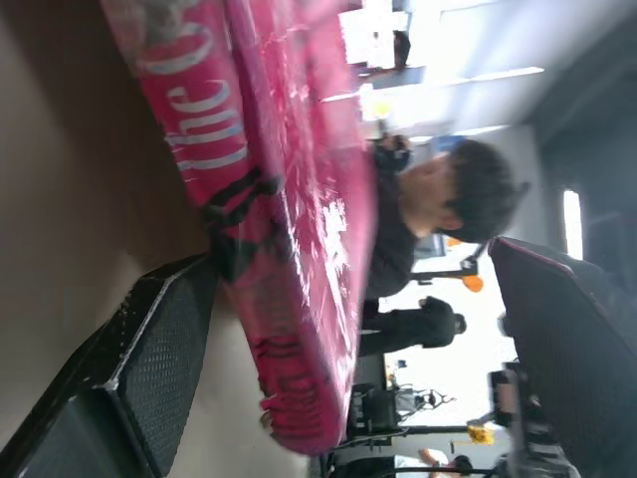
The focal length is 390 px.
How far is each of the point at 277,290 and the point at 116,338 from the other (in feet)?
0.128

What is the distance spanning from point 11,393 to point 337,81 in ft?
0.641

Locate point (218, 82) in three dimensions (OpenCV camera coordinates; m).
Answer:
(-0.018, -0.028, 0.070)

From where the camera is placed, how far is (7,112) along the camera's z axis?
0.076 m

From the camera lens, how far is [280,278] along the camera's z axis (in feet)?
0.303

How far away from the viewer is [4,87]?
76 mm

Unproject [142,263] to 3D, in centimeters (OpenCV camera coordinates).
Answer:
(-4.9, 0.6, 10.8)

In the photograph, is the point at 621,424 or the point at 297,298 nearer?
the point at 621,424

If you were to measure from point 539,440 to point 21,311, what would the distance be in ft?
1.008

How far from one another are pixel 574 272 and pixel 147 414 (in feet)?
0.250

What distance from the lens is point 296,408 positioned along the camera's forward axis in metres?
0.111

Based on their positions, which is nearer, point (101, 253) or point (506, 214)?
point (101, 253)

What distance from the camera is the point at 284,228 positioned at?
87 millimetres

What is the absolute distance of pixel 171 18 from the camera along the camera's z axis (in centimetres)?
6.4

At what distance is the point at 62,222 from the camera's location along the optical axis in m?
0.085

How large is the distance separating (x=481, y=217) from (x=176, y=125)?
90.4 centimetres

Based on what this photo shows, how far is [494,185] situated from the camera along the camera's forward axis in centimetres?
87.1

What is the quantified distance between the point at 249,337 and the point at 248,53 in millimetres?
66

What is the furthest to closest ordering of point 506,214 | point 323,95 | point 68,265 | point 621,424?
point 506,214 → point 323,95 → point 68,265 → point 621,424

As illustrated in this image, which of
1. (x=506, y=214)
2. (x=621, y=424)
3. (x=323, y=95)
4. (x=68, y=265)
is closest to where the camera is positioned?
(x=621, y=424)

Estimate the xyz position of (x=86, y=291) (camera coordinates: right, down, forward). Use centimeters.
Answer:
(-5.4, 1.2, 9.0)

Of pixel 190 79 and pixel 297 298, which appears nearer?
pixel 190 79

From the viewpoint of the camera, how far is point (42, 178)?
0.270 ft
